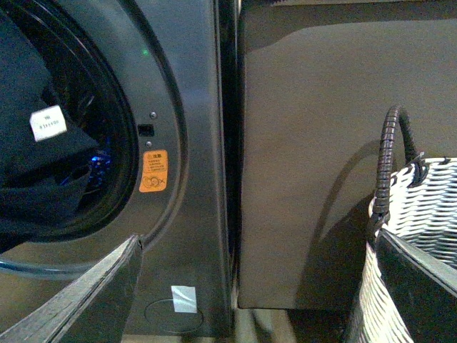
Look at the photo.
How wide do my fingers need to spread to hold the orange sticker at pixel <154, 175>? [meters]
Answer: 0.030 m
